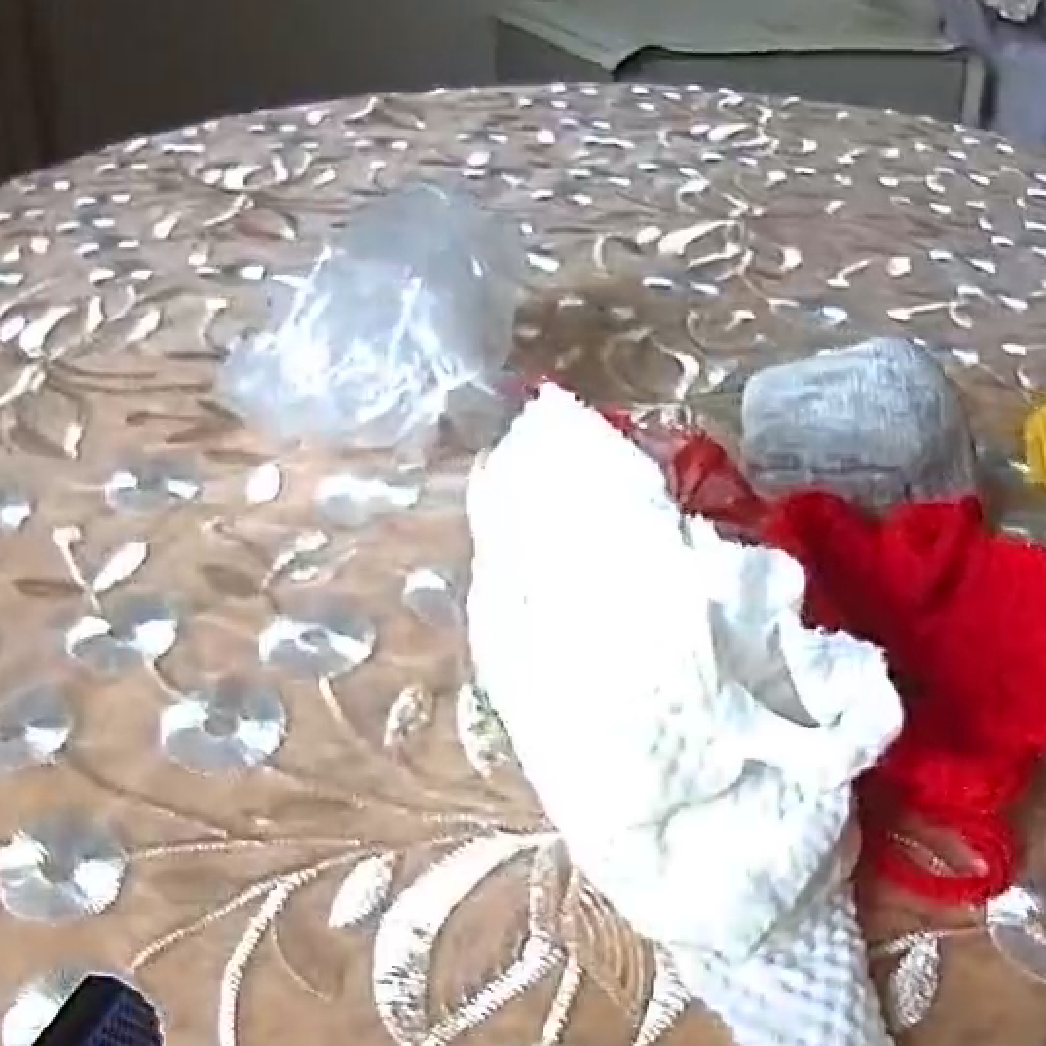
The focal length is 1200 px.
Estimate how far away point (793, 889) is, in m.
0.18
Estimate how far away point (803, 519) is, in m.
0.23
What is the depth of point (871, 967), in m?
0.19
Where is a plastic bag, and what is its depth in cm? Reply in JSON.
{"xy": [400, 328], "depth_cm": 25.9}
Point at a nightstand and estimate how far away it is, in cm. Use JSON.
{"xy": [768, 37], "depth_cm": 116.6}
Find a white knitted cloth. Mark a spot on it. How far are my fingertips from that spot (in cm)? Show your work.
Where the fingertips would meet: at (637, 982), depth ≈ 13.1 cm
White knitted cloth: at (692, 741), depth ≈ 17.8 cm
Ahead = object depth - fingertip depth = 17.8 - 13.1 = 4.7 cm
Right of the fingertips ≈ 0.8 cm
Down from the fingertips ≈ -2.4 cm
Total distance = √(ahead² + right² + down²) = √(4.7² + 0.8² + (-2.4)²) = 5.3 cm
